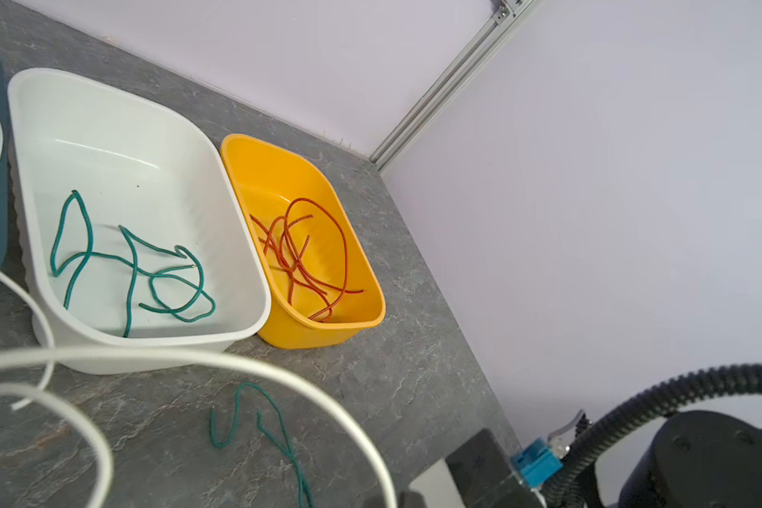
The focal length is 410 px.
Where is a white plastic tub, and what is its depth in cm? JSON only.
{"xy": [102, 143], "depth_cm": 38.9}
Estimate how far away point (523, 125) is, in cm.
76.3
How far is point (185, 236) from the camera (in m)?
0.417
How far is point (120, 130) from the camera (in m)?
0.393
